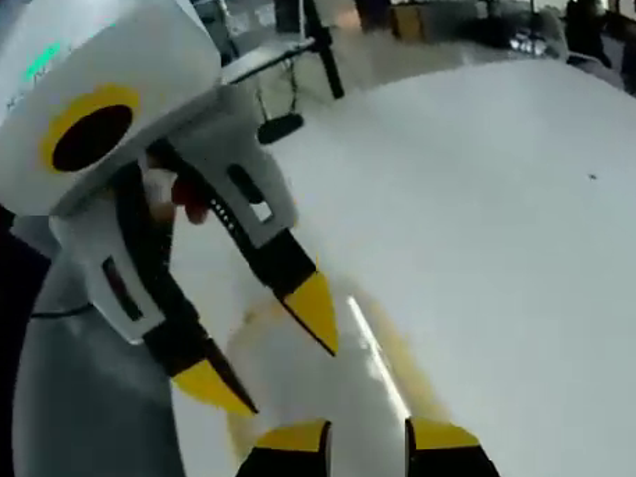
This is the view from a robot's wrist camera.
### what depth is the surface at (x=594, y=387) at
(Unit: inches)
5.1 in

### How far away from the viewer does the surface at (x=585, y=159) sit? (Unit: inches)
11.5 in

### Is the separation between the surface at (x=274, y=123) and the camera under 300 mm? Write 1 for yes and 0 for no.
0

